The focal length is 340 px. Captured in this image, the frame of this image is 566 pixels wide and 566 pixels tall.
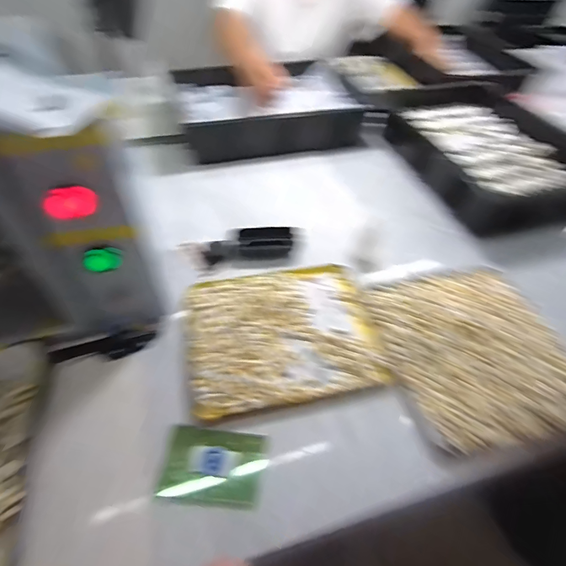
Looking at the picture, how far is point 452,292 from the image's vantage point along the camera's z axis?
48.3 centimetres

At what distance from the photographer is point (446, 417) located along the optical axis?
383mm

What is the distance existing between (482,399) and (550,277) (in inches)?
12.78

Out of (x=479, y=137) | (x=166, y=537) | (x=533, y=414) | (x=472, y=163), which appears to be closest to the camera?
(x=166, y=537)

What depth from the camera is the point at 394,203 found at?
792 millimetres

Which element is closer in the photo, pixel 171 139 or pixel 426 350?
pixel 426 350

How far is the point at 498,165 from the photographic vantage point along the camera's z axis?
2.129 ft

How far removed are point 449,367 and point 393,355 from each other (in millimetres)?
70

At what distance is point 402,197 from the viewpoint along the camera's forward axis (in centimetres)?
78.1

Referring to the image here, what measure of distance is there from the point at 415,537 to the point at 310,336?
1083mm

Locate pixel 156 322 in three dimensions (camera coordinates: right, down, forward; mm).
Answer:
(-168, 53, 448)

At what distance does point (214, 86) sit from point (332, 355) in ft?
2.438

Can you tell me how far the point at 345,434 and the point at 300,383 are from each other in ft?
0.246

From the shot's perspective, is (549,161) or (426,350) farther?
(549,161)

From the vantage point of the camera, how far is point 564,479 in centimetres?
101.8

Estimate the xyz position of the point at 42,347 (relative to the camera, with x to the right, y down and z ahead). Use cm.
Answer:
(-30.1, 8.1, 42.2)

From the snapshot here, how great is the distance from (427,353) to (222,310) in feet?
0.895

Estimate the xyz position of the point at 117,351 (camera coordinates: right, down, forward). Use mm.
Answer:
(-208, 86, 423)

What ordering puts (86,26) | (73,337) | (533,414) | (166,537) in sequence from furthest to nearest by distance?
(86,26) → (73,337) → (533,414) → (166,537)

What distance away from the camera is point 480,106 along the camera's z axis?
2.706 ft

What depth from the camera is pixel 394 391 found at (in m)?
0.398

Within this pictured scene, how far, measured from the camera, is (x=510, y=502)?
1113 mm

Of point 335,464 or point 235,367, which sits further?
point 235,367
